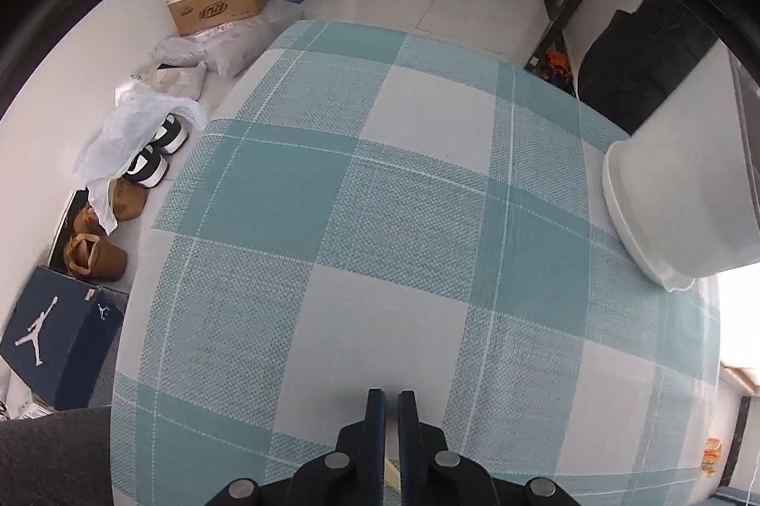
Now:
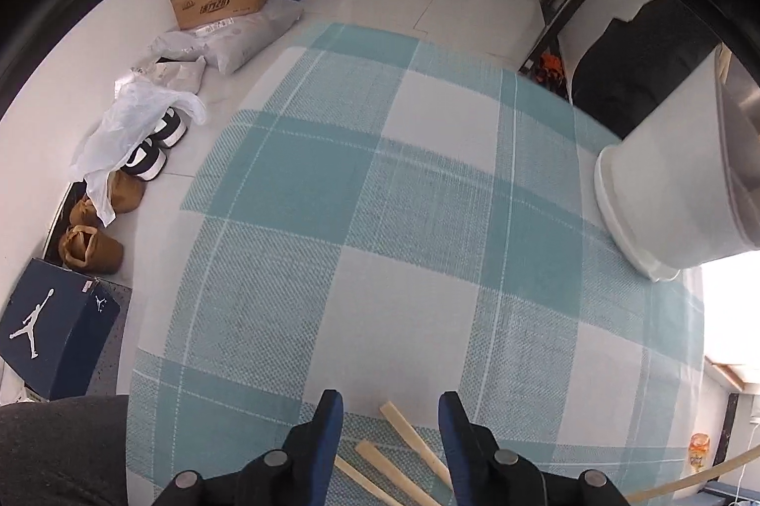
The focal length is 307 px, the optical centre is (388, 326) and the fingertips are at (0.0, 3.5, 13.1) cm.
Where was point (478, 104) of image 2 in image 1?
[471, 99]
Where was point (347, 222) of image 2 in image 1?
[320, 237]
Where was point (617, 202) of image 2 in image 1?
[628, 204]
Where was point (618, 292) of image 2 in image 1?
[629, 304]
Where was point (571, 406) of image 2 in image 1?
[573, 434]
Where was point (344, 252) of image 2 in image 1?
[315, 270]
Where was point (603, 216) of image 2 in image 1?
[612, 220]
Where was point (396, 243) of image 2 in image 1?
[374, 258]
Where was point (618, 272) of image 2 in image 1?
[629, 282]
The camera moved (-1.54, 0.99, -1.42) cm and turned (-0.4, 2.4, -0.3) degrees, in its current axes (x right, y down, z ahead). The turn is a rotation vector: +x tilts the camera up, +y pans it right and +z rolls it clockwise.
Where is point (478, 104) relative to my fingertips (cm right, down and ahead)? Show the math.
Same point in image 1: (471, 99)
Lens distortion: too large to triangulate
Depth ≈ 16.2 cm
Right of the camera ≈ 6.1 cm
Down from the camera ≈ -15.2 cm
From the fingertips = (right, down, depth) - fingertips = (6.1, -15.2, 16.2) - (0.0, 3.5, 13.1) = (6.1, -18.7, 3.1) cm
Is that point where the fingertips would close? no
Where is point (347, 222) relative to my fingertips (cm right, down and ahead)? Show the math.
Same point in image 1: (320, 237)
Lens distortion: small
Corrected for the turn = (320, 237) rotated by (0.4, -2.4, 0.3) degrees = (307, 233)
Parallax in x = 307 - 347 = -40 px
Pixels from centre = 307 - 388 = -81 px
Depth = (focal length · move right - pixels from centre · move ahead) / parallax = (307 · (-1.54) - (-81) · (-1.42)) / (-40) = (-472.78 - 115.02) / (-40) = -587.8 / (-40) = 14.7 cm
Right of the camera ≈ -2.0 cm
Down from the camera ≈ -5.2 cm
From the fingertips = (right, down, depth) - fingertips = (-2.0, -5.2, 14.7) - (0.0, 3.5, 13.1) = (-2.0, -8.7, 1.6) cm
Is that point where the fingertips would close? no
